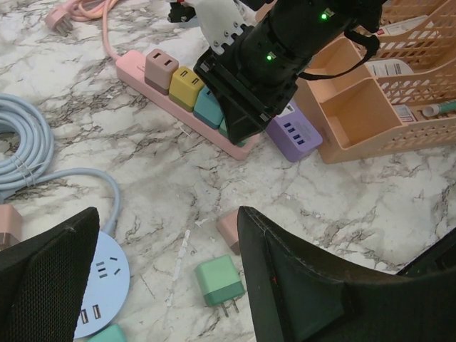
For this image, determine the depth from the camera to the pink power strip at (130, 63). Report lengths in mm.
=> 445
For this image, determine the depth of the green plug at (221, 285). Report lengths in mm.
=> 329
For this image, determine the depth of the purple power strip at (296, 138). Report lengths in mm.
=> 438
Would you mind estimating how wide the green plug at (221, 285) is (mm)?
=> 44
